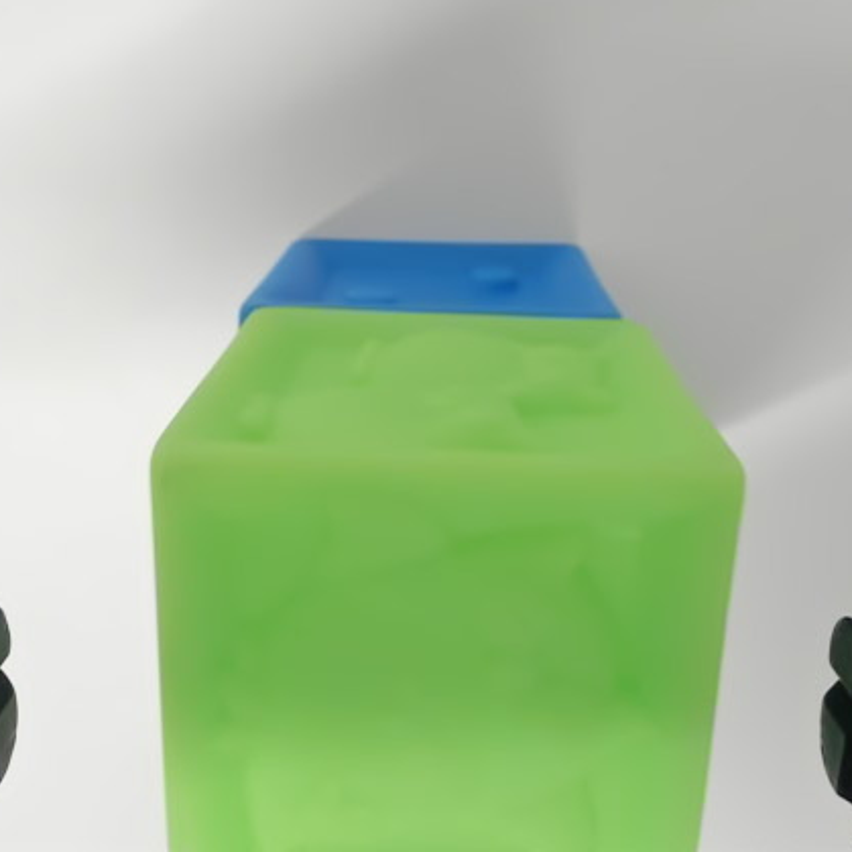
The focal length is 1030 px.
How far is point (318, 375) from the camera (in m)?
0.117
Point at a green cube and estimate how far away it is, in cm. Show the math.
Position in the image: (446, 535)
Edges: (159, 580), (728, 580)
Span in pixels = 728 - 159 = 569 px
Actual span ≈ 5.4 cm
Distance from the camera = focal length × actual span / span in pixels = 1030 × 5.4 / 569 = 9.8 cm
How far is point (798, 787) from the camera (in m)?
0.230
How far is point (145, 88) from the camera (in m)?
0.186
